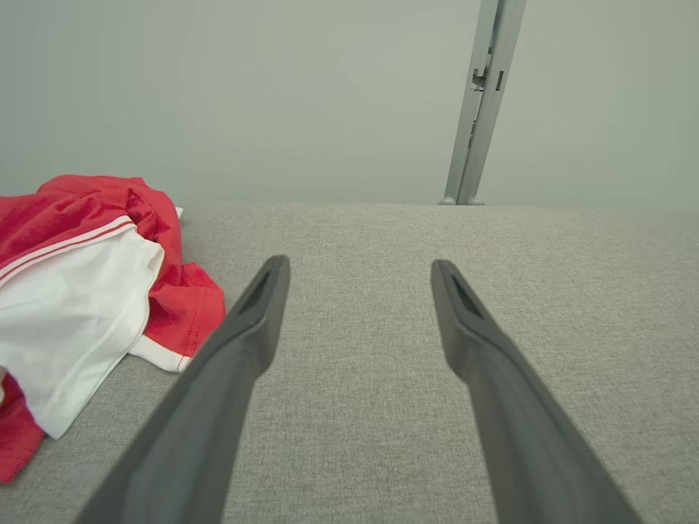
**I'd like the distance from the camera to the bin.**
I'd need a view that shows the bin, and this one doesn't.

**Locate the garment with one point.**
30,312

